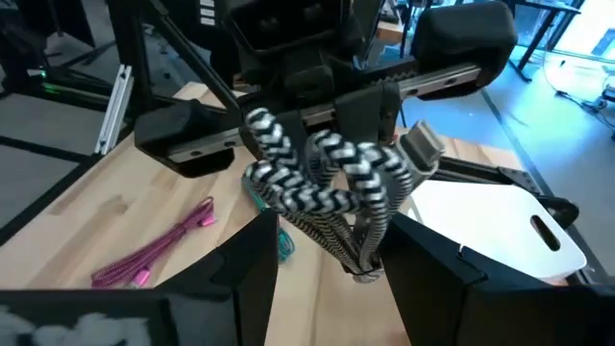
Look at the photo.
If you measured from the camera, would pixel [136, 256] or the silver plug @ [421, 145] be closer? silver plug @ [421, 145]
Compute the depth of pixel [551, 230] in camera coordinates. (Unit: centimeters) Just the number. 41.5
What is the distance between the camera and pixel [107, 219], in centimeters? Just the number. 40.7
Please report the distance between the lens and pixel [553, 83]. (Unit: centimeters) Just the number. 383.1
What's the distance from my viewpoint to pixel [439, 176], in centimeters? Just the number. 57.9
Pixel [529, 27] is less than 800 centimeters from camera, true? yep
